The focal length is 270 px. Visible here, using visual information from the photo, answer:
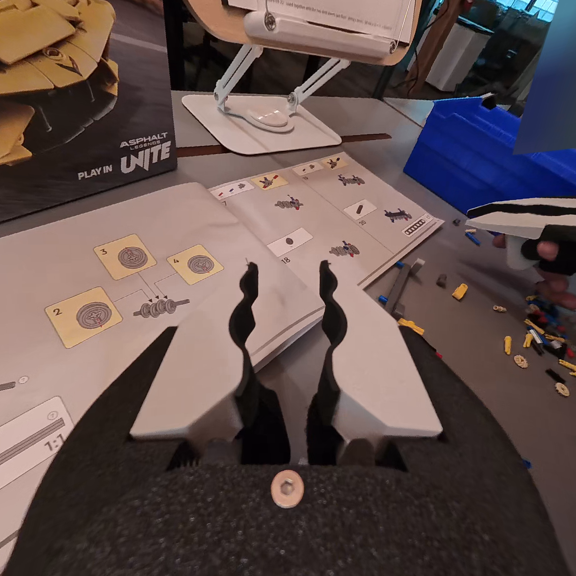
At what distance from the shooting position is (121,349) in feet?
0.575

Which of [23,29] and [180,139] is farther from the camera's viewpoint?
[180,139]

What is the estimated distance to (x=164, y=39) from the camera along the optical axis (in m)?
0.232

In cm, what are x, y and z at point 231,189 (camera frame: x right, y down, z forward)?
(-6.2, -10.9, 31.1)

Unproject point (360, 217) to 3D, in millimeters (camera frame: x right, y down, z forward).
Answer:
(92, -87, 346)

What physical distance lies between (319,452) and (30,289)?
22.1 centimetres

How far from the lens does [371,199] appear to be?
382 millimetres

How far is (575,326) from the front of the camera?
0.323m

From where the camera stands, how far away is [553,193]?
0.343 meters

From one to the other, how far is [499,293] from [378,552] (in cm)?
37.7

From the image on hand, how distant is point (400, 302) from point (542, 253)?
5.33 inches

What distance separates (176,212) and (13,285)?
0.127 m

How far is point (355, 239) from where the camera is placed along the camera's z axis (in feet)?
1.028

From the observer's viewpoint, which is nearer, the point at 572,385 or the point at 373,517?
the point at 373,517

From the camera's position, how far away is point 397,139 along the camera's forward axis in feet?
1.851

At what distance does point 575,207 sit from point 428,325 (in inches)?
7.18

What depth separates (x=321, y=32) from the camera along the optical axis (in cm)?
29.5

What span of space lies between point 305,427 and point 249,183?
266 mm

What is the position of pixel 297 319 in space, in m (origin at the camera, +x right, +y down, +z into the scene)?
(0.007, 0.024, 0.204)

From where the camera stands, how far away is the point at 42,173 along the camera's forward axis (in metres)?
0.217

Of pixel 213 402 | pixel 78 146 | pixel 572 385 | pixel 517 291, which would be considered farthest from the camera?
pixel 517 291

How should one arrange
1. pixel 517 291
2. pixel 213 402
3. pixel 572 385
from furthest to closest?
pixel 517 291 > pixel 572 385 > pixel 213 402

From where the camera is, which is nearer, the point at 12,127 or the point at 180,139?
the point at 12,127
